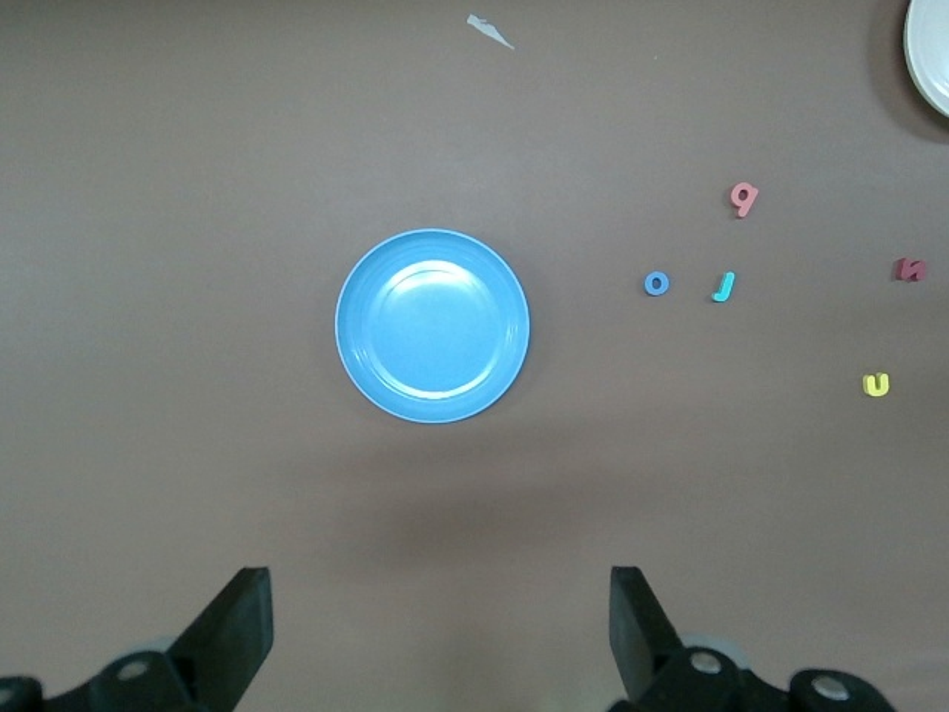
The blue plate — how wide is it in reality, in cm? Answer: About 19.6 cm across.
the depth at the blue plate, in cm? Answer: Roughly 59.9 cm from the viewpoint.
